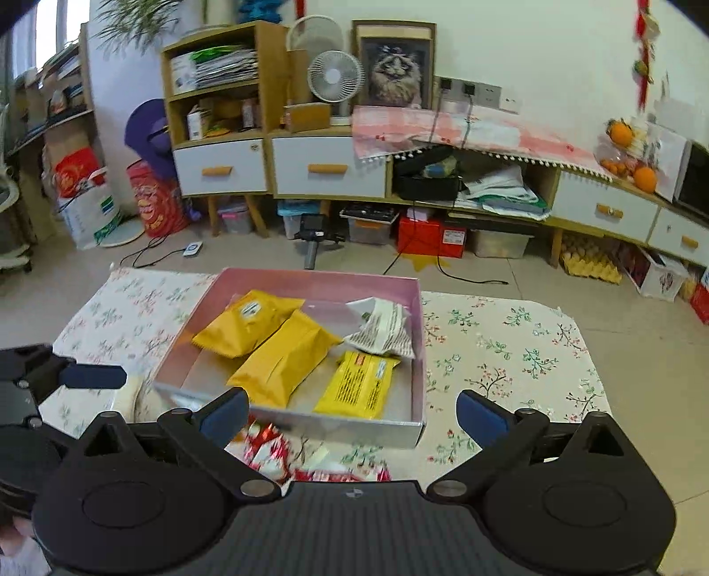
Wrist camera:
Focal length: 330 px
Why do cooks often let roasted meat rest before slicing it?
Resting helps the meat hold on to more of its juices when it is cut.

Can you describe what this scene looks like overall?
A dark gripper reaches toward a table where an open box holds several small packages. Behind it is a cluttered room with low wooden furniture, white drawers, bags and storage boxes along the wall. A fan and a framed picture stand on top of the furniture.

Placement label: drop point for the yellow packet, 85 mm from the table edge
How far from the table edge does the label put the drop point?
85 mm

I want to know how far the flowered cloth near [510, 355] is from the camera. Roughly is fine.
14 inches

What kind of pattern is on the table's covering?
It has a pattern of small flowers and leafy sprigs on a pale background.

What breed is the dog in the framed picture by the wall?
The framed picture shows a fluffy cat, not a dog.

